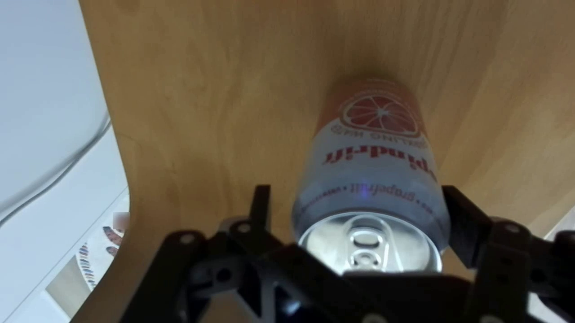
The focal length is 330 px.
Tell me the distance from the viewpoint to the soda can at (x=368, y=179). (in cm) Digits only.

12.8

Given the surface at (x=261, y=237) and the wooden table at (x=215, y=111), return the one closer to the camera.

surface at (x=261, y=237)

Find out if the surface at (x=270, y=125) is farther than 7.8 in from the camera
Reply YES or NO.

YES

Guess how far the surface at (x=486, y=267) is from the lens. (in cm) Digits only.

9.0

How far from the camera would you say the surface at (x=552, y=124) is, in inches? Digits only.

8.2

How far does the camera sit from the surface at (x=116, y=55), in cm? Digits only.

22.5

